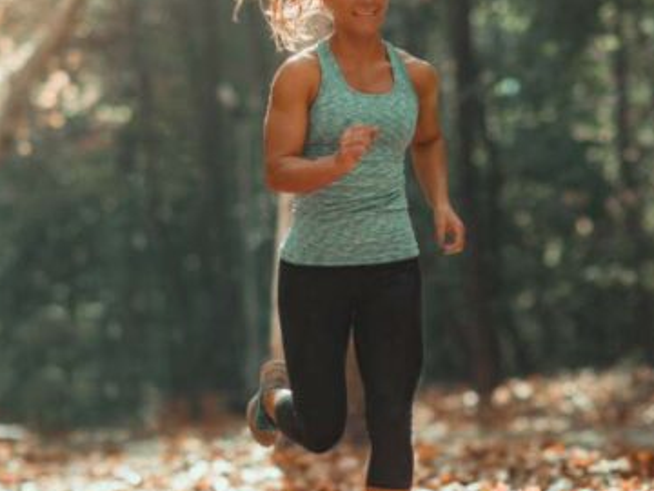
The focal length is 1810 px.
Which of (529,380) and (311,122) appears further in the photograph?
(529,380)

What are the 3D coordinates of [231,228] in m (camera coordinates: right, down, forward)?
(-1.78, -0.32, 33.79)

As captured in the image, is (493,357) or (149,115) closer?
(493,357)

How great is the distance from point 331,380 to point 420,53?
25.4 m

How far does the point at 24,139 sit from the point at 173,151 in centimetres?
292

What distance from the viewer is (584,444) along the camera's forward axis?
16369 mm

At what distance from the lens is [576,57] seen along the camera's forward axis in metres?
26.4

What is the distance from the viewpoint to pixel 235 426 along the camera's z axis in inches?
992

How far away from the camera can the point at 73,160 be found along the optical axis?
117ft

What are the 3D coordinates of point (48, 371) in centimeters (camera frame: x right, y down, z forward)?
(-580, 262, 3764)

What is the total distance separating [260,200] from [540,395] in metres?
10.7

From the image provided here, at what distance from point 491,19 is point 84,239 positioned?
11962 millimetres

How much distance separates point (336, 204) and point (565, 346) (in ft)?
91.2

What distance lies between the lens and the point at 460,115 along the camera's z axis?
26.3 metres

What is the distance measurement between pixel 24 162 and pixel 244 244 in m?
5.26

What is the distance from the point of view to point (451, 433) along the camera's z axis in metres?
20.1

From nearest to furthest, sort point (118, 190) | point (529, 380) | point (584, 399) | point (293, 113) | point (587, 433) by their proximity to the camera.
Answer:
point (293, 113) → point (587, 433) → point (584, 399) → point (529, 380) → point (118, 190)

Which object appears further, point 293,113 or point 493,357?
point 493,357

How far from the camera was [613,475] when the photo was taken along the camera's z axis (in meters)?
11.8

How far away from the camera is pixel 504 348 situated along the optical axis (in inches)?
1368

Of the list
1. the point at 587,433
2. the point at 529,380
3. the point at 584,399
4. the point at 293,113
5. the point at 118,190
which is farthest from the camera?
the point at 118,190

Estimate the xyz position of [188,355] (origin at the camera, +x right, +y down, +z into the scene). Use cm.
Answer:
(-274, 217, 3568)

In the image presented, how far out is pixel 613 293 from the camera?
31.8 meters
